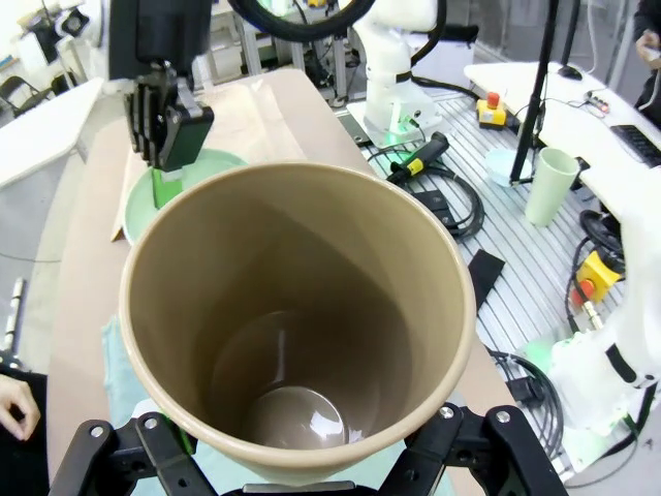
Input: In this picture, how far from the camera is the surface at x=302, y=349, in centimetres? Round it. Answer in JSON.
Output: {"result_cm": 17}
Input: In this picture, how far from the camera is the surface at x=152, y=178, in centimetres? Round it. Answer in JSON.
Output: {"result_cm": 29}
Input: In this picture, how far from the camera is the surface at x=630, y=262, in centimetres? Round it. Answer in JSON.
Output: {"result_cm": 31}
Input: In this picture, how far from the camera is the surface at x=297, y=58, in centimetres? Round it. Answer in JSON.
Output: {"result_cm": 216}
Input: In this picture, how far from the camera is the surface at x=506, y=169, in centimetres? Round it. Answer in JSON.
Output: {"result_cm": 77}
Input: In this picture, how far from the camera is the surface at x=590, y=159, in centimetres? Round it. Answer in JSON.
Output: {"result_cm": 76}
